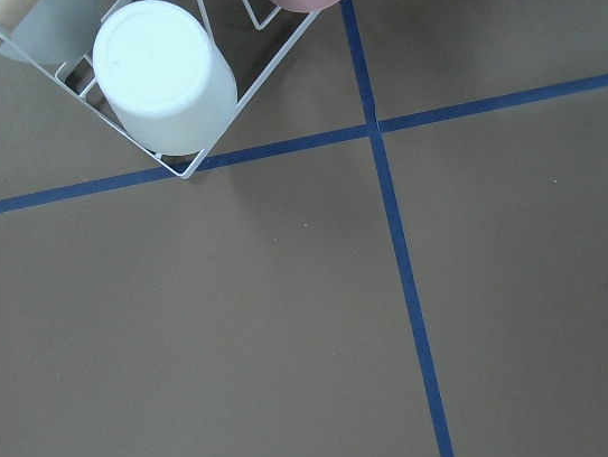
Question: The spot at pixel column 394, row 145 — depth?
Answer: I'd say 16 inches.

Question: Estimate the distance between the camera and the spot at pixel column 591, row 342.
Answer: Somewhere near 16 inches.

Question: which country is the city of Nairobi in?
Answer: Kenya

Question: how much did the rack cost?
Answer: can't tell from a photo

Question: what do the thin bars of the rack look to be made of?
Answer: They look like white-coated metal wire.

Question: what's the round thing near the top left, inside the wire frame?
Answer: white upside-down cup or container

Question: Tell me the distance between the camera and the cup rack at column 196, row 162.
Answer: 16 inches from the camera.

